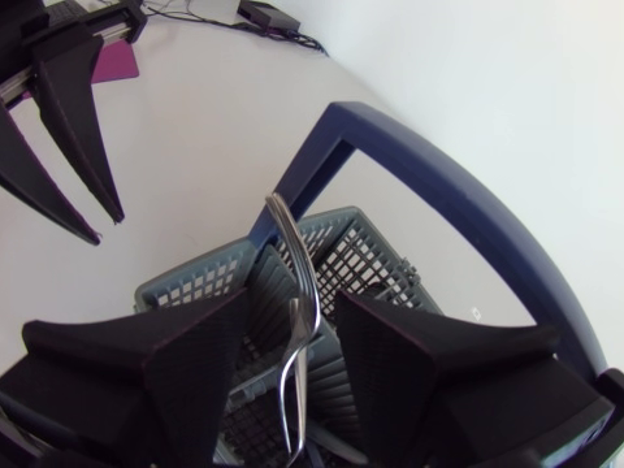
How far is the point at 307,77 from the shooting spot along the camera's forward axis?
1.992 ft

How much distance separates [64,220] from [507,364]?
14.3 centimetres

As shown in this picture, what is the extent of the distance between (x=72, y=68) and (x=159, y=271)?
0.642 feet

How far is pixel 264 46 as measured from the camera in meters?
0.66

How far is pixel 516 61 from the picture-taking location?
0.41 metres

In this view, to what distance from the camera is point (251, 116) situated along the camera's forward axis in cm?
42.8

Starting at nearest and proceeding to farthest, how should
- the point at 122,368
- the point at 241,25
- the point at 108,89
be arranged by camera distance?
1. the point at 122,368
2. the point at 108,89
3. the point at 241,25

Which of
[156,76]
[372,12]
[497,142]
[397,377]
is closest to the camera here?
[397,377]

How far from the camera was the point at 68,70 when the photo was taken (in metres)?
0.07

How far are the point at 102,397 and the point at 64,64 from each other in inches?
4.67

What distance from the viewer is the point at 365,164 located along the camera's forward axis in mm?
467

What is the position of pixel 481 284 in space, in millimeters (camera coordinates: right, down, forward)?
(269, 82, 410)

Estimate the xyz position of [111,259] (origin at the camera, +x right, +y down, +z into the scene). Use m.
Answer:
(-0.179, 0.025, 0.221)

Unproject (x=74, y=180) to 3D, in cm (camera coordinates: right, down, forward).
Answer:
(-26.0, -5.6, 24.4)

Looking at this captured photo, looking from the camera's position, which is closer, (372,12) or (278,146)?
(278,146)

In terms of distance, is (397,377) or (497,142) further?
(497,142)

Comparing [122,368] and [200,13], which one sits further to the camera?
[200,13]

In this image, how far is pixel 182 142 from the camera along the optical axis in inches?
13.34

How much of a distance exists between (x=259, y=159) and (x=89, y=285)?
0.848 feet

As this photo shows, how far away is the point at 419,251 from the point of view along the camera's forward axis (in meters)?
0.39

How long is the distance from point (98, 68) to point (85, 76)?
468mm

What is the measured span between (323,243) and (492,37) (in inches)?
23.61

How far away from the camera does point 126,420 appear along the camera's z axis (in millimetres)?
36
